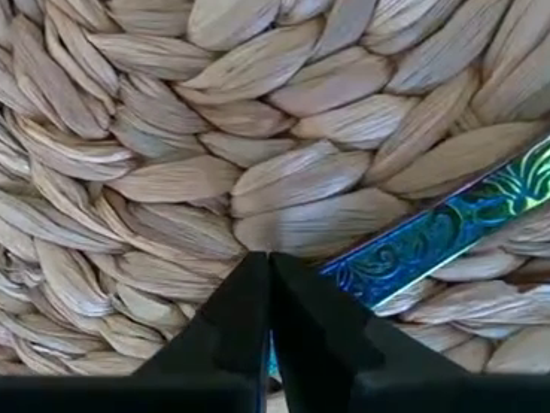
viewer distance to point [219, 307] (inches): 2.9
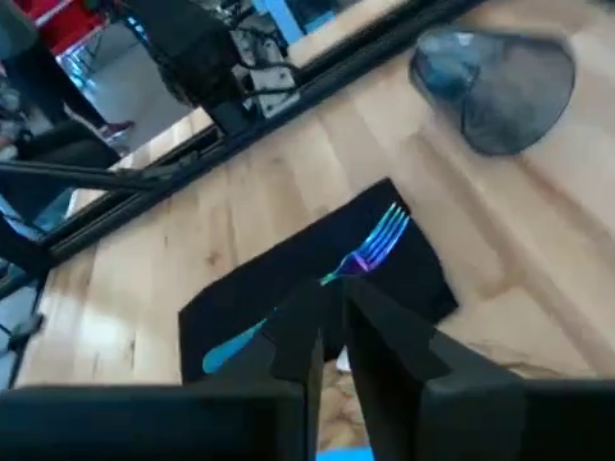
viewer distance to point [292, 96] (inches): 19.7
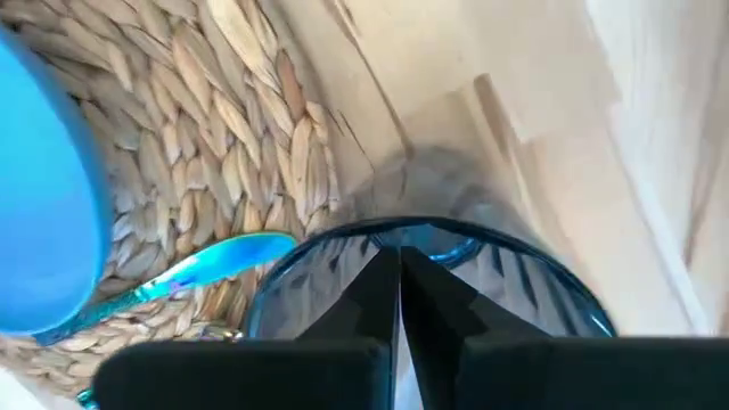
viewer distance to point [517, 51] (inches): 6.1
